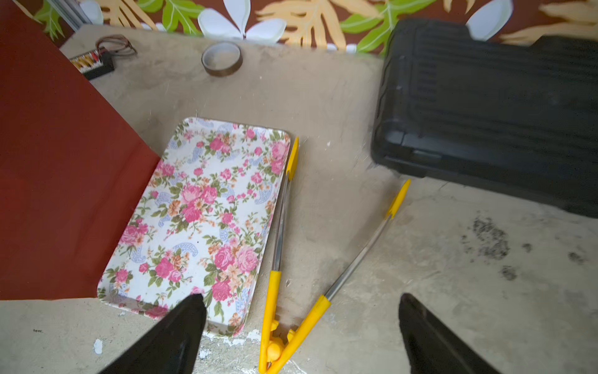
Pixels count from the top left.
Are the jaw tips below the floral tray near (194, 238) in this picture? Yes.
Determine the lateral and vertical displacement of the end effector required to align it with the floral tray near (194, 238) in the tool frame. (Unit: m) You'd move 0.158 metres left and 0.118 metres down.
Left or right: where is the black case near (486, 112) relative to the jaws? Looks like right.
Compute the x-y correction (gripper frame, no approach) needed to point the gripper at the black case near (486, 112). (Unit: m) It's 0.263 metres right and 0.043 metres up in the gripper's frame.
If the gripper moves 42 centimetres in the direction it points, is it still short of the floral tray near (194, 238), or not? No.
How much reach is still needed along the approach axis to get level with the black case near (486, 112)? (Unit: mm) Looks like 246 millimetres.
